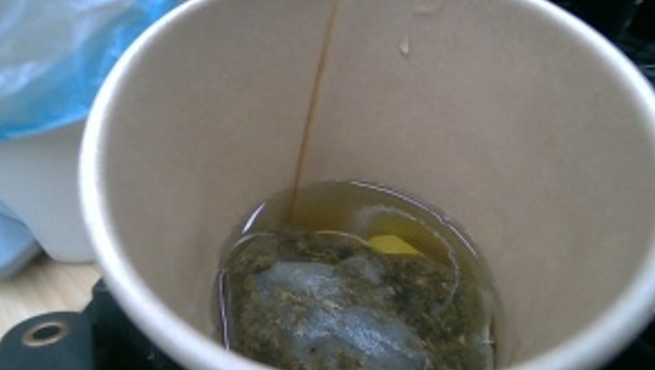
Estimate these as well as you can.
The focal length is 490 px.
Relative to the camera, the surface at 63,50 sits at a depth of 21.3 centimeters.
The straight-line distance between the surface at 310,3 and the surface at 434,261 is 7.4 centimeters.
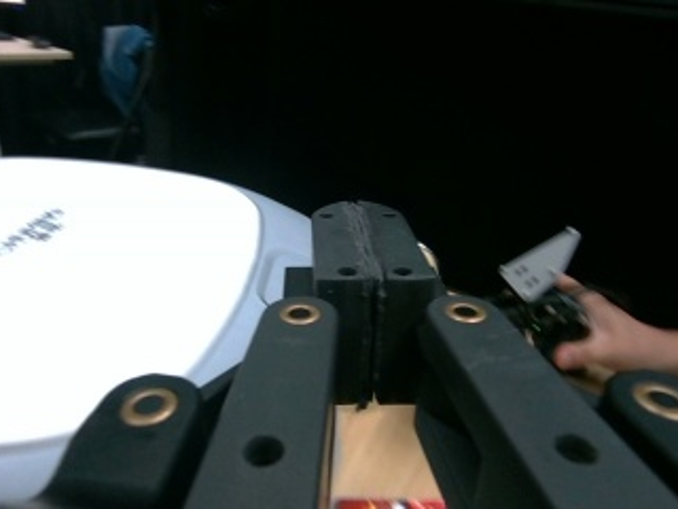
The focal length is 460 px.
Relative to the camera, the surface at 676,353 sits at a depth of 47.5 centimeters.
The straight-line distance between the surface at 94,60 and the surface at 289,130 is 126.0 centimeters.
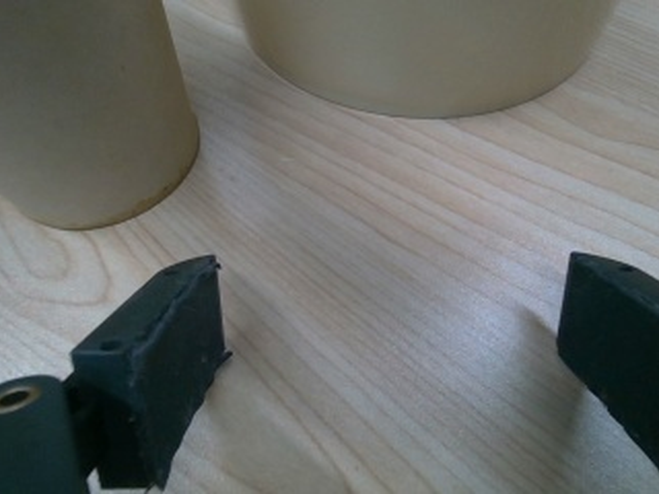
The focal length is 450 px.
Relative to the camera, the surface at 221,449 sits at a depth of 9.3 centimeters.
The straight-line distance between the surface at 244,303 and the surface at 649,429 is 8.2 centimeters.
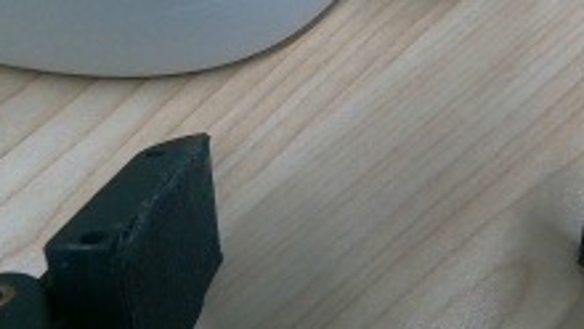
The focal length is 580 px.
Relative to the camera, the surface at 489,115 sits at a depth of 11.6 centimeters.
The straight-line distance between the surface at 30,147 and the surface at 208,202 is 5.0 centimeters.
